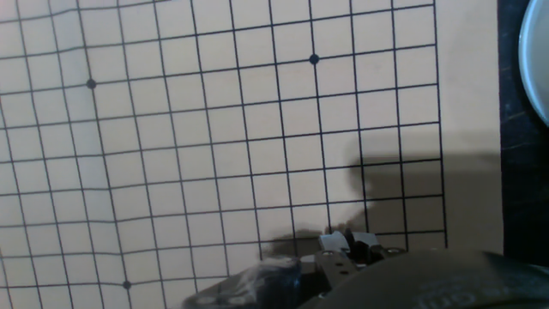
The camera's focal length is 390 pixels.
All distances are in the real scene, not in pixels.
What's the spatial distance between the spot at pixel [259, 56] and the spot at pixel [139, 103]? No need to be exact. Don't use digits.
Eighty-four millimetres

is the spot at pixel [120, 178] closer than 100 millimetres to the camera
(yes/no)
No

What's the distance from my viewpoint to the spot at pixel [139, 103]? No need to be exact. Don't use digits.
Two hundred fifty-two millimetres

